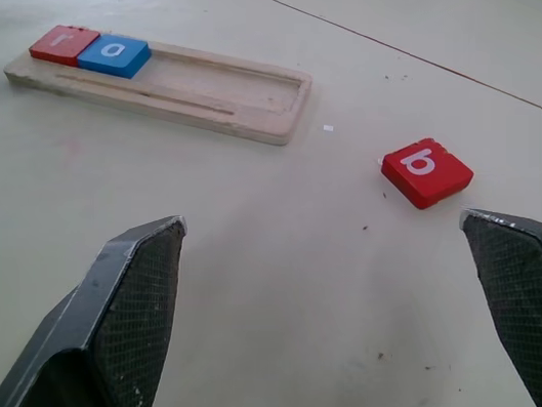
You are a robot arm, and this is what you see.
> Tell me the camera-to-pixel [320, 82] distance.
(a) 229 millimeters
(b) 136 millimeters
a
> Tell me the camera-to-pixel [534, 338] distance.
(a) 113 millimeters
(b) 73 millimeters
b
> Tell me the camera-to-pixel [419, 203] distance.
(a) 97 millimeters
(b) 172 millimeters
b
